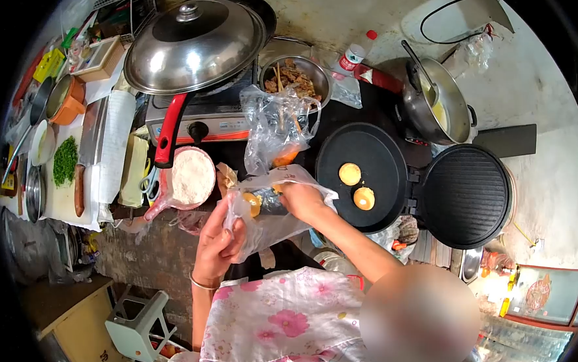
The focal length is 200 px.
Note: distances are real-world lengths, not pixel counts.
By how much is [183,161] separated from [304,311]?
446mm

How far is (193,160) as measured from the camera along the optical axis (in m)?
0.483

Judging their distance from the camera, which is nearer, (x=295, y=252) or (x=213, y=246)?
(x=213, y=246)

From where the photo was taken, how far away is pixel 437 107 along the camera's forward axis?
0.633 metres

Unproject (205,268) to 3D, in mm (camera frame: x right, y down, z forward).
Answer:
(-128, 128, 263)

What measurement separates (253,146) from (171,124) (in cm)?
18.0

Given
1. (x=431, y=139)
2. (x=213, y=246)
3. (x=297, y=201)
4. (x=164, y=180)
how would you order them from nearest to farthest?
(x=213, y=246)
(x=297, y=201)
(x=164, y=180)
(x=431, y=139)

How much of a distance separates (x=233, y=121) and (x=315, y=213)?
28.9 cm

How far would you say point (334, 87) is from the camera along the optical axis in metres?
0.614

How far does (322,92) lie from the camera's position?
57.8cm

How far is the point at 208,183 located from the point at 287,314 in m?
0.360

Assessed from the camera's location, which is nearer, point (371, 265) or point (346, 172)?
point (371, 265)

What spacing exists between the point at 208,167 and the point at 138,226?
3.056ft

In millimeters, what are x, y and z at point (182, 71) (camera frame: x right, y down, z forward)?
(-218, -221, 321)

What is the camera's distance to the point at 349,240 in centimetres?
35.0

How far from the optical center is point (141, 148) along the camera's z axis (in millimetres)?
464

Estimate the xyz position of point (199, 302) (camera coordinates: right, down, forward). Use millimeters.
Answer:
(-157, 202, 272)

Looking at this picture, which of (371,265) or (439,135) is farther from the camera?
(439,135)

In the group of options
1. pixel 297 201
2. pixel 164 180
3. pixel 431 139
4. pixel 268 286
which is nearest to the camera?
pixel 268 286

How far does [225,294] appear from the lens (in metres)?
0.279

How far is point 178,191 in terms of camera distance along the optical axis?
0.476 meters

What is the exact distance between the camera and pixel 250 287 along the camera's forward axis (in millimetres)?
317

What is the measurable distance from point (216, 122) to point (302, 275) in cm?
39.3
